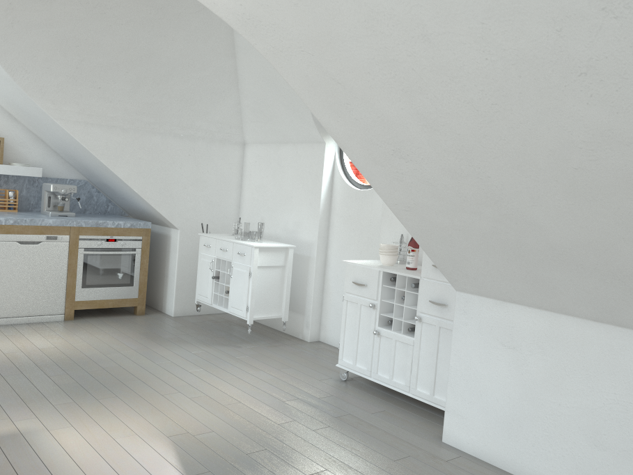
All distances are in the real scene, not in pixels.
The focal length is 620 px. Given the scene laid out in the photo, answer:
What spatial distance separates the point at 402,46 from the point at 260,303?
3786 mm

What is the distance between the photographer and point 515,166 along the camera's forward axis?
7.59ft

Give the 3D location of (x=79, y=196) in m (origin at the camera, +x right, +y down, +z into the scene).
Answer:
(-2.59, -0.45, 6.76)

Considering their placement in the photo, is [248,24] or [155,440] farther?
[155,440]

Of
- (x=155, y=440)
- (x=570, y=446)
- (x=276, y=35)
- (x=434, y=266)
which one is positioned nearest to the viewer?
(x=276, y=35)

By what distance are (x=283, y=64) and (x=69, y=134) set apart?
3659 millimetres

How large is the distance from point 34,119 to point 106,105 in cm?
79

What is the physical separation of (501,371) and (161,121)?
13.4ft

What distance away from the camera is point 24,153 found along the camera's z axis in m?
6.38

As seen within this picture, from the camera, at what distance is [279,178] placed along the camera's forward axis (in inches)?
246

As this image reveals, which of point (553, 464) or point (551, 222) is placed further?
point (553, 464)

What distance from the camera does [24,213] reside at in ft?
20.1

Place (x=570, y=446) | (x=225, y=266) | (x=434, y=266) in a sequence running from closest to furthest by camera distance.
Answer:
(x=570, y=446)
(x=434, y=266)
(x=225, y=266)

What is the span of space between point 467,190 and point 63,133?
435 cm

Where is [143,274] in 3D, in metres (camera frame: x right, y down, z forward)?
(-1.78, 0.38, 6.35)

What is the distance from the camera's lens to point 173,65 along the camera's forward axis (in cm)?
542

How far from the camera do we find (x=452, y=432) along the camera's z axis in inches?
144

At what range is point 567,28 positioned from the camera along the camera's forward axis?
1.66 metres

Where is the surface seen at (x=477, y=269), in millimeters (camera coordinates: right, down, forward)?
(846, 170, 3246)

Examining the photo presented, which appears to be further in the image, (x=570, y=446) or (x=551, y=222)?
(x=570, y=446)

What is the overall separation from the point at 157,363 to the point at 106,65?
2541 mm

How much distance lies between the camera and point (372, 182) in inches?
121

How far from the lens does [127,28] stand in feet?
16.0
